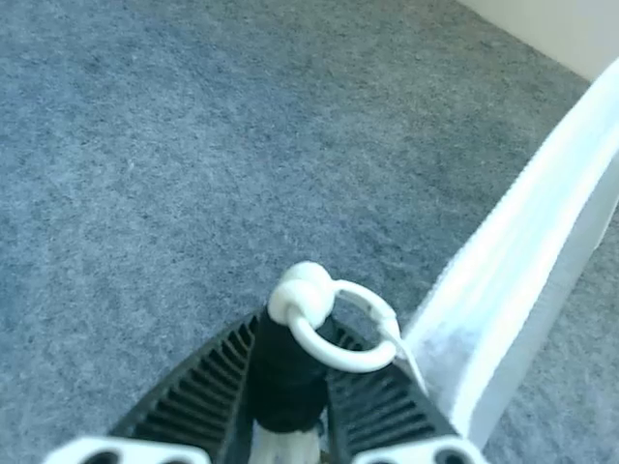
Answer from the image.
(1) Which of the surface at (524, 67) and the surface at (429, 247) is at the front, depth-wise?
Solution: surface at (429, 247)
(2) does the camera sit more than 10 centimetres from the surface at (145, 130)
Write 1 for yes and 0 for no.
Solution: 1
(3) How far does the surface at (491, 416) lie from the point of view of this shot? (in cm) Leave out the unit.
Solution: 19.9
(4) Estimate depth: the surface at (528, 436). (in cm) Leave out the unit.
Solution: 19.8
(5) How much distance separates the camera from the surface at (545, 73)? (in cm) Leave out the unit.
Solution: 39.8
